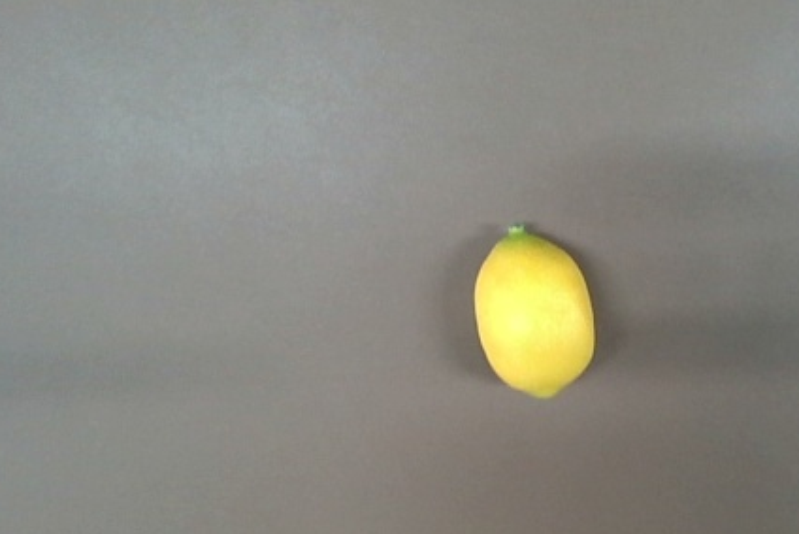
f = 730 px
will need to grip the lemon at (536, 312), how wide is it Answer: About 6.3 cm.
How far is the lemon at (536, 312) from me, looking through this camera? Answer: The lemon at (536, 312) sits about 37.2 cm away.
